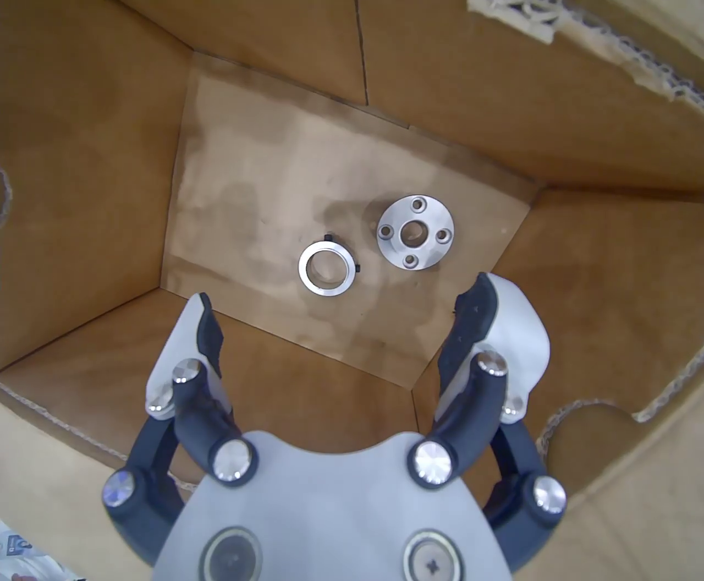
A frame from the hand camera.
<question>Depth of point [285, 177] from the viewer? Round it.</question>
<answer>I'd estimate 0.21 m.</answer>
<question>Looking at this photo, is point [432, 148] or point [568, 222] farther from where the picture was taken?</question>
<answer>Point [432, 148] is more distant.</answer>
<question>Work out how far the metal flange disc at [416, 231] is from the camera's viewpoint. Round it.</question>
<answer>Looks like 0.20 m.</answer>
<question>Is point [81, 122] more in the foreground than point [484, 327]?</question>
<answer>No.</answer>
